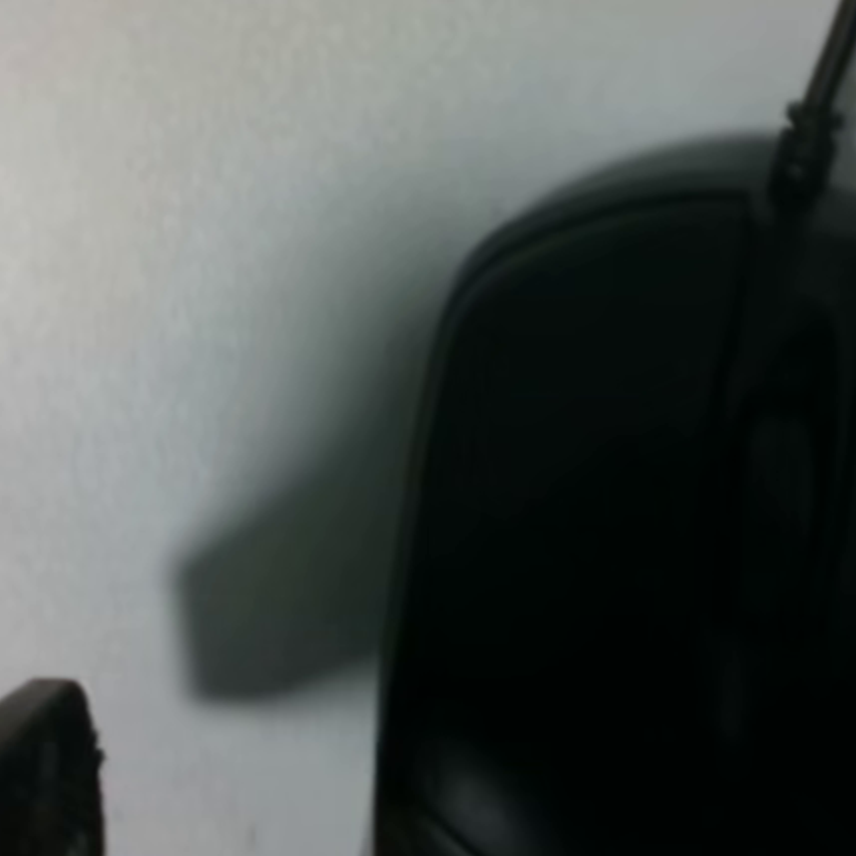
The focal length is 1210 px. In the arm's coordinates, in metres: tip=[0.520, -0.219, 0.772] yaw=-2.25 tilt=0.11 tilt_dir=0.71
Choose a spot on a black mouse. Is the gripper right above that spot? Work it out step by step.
Black mouse: at (739, 529)
Where the gripper would land: (540, 759)
Offset right in the picture ≈ 0.015 m
Offset up in the picture ≈ 0.030 m
Picture right, in the arm's axes = (cos(yaw), sin(yaw)) = (cos(-2.25), sin(-2.25)) = (-0.628, -0.778)
Picture up, in the arm's axes = (-sin(yaw), cos(yaw)) = (0.778, -0.628)
Move = offset right · picture right + offset up · picture up = 0.015 · (-0.628, -0.778) + 0.030 · (0.778, -0.628) = (0.014, -0.031) m
Goal = tip + move = (0.520, -0.219) + (0.014, -0.031) = (0.534, -0.250) m
Distance to move = √(0.014² + (-0.031)²) = 0.034 m
Lined up (within 0.02 m)? 0.034 ≥ 0.02, so no
